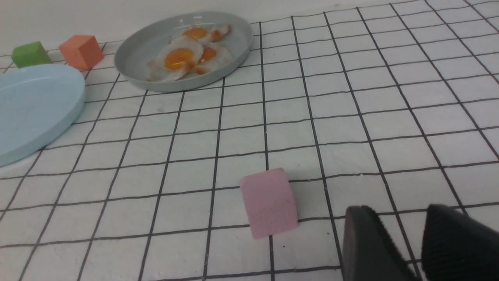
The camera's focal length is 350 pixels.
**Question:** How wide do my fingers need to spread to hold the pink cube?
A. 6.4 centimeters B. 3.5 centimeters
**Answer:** B

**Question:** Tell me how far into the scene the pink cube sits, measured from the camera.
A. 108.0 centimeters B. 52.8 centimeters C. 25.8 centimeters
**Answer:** C

